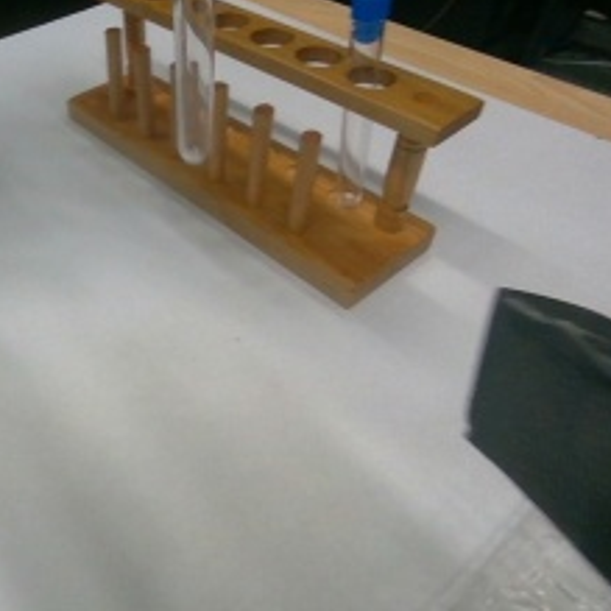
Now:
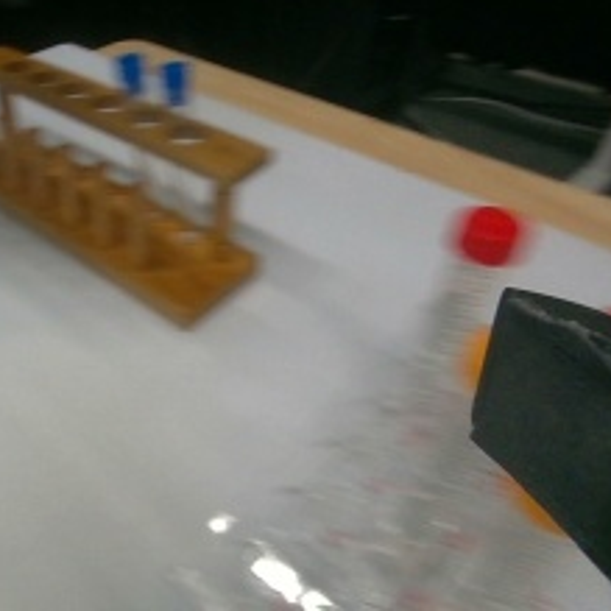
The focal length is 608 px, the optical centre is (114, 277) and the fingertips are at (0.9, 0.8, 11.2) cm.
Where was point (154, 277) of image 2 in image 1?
[309, 243]
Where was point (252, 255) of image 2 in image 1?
[429, 225]
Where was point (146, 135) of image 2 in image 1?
[323, 76]
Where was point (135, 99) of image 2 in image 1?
[304, 34]
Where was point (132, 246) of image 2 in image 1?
[290, 206]
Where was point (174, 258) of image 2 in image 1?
[331, 222]
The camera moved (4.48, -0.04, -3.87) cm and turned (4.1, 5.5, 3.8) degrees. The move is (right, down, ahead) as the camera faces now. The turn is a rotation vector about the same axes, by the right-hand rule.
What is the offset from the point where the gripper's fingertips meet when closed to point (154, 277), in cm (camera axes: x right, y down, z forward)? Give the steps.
Match in image 1: (309, 243)
Lens distortion: small
Without the rotation = (309, 243) rotated by (-4.1, -5.5, -3.8) degrees = (245, 276)
Parallax in x = 245 - 154 = 91 px
Pixels from centre = 245 - 114 = 131 px
Depth = (focal length · move right - pixels from centre · move ahead) / parallax = (608 · 4.48 - 131 · (-3.87)) / 91 = (2723.84 - (-506.97)) / 91 = 3230.81 / 91 = 35.5 cm
Right of the camera = (x - centre x) · depth / focal length = (154 - 114) · 35.5 / 608 = 2.3 cm
Down from the camera = (y - centre y) · depth / focal length = (277 - 277) · 35.5 / 608 = 0.0 cm
Offset = (right, down, depth) - fingertips = (2.3, 0.0, 35.5) - (0.9, 0.8, 11.2) = (1.4, -0.8, 24.3) cm
Is that point where the fingertips would close? no
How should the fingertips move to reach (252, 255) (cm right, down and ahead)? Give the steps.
Match in image 1: (429, 225)
Lens distortion: small
Without the rotation = (429, 225) rotated by (-4.1, -5.5, -3.8) degrees = (355, 252)
Parallax in x = 355 - 252 = 103 px
Pixels from centre = 355 - 114 = 241 px
Depth = (focal length · move right - pixels from centre · move ahead) / parallax = (608 · 4.48 - 241 · (-3.87)) / 103 = (2723.84 - (-932.67)) / 103 = 3656.51 / 103 = 35.5 cm
Right of the camera = (x - centre x) · depth / focal length = (252 - 114) · 35.5 / 608 = 8.1 cm
Down from the camera = (y - centre y) · depth / focal length = (255 - 277) · 35.5 / 608 = -1.3 cm
Offset = (right, down, depth) - fingertips = (8.1, -1.3, 35.5) - (0.9, 0.8, 11.2) = (7.2, -2.1, 24.3) cm
Is that point where the fingertips would close? no
